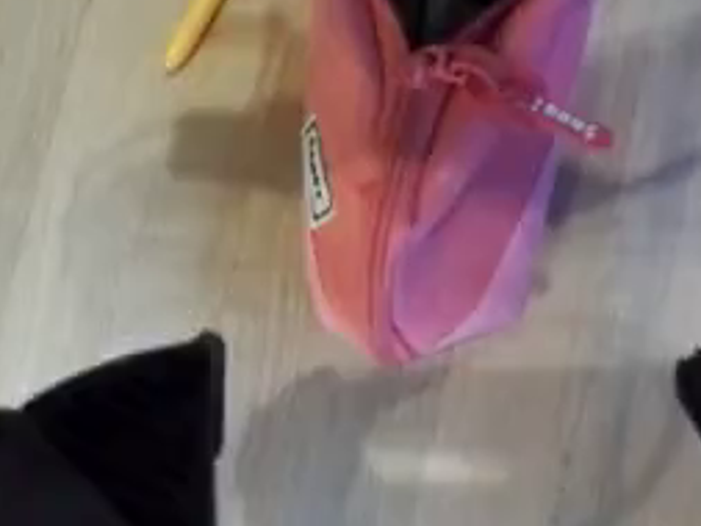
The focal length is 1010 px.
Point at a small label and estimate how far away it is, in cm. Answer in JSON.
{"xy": [322, 211], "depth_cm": 34.4}
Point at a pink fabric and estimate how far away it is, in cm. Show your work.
Location: (439, 123)
Opposite edges: (305, 147), (557, 155)
Size in pixels = √((557 − 305)² + (155 − 147)²) = 252 px
Physical size ≈ 8.4 cm
Distance from the camera = focal length × physical size ÷ size in pixels = 1010 × 8.4 ÷ 252 = 33.7 cm
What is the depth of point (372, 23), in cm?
32.0
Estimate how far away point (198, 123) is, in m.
0.416
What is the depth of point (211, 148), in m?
0.413
